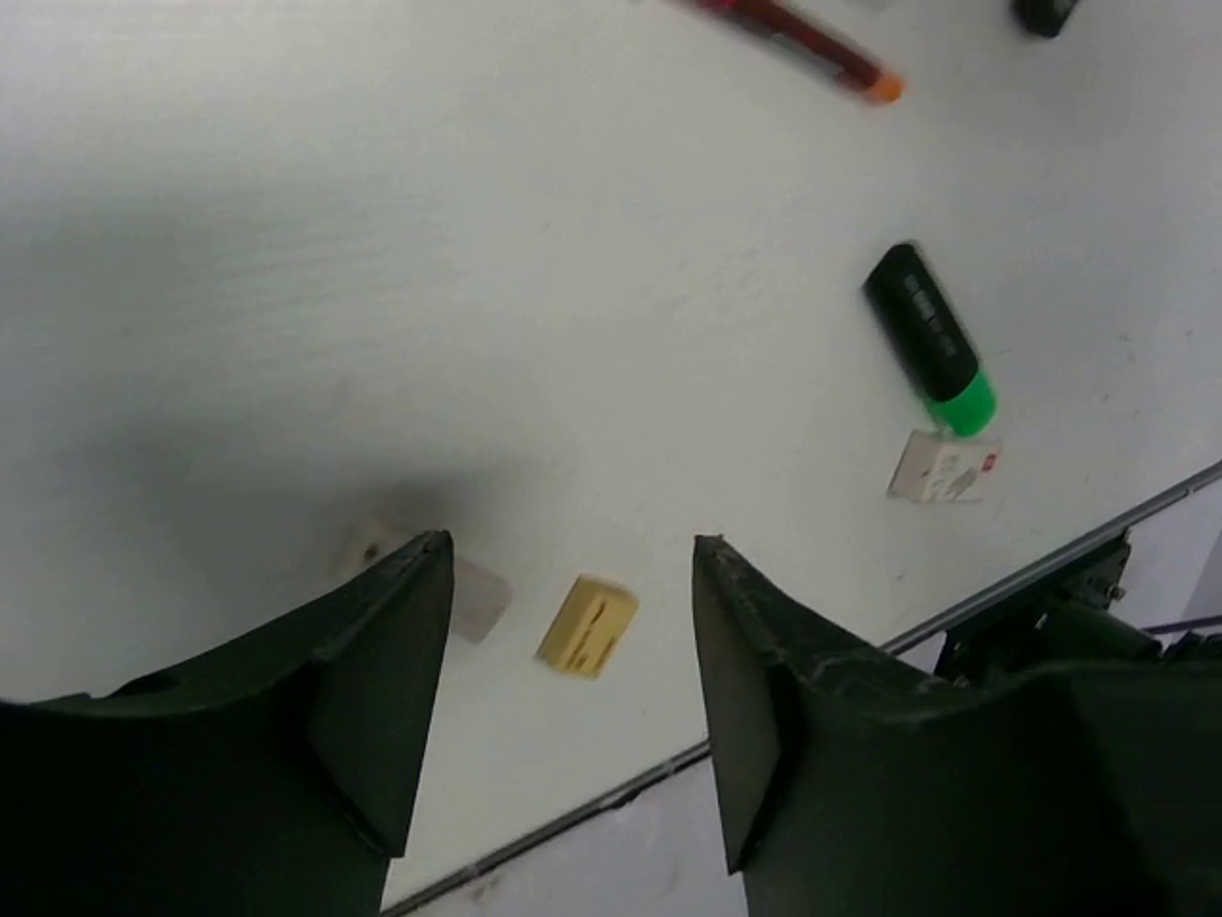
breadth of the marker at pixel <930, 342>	0.024 m
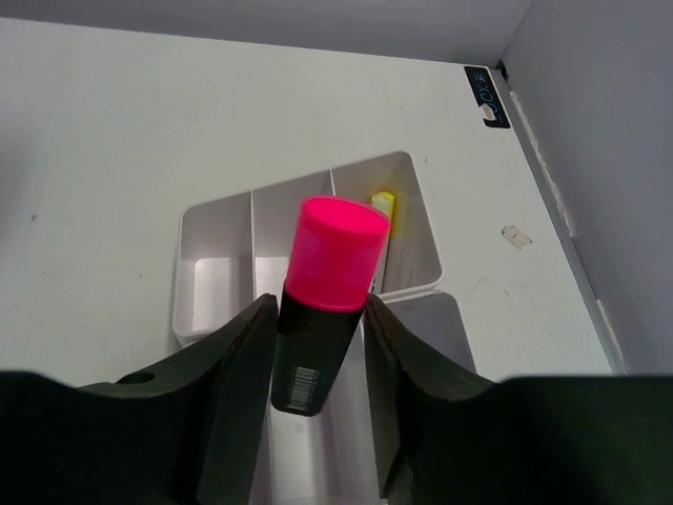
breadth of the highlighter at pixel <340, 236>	0.027 m
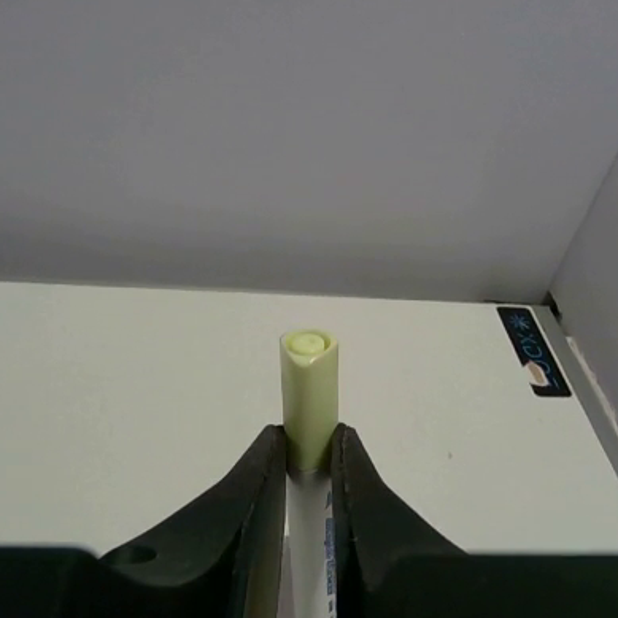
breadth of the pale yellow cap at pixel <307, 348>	0.012 m
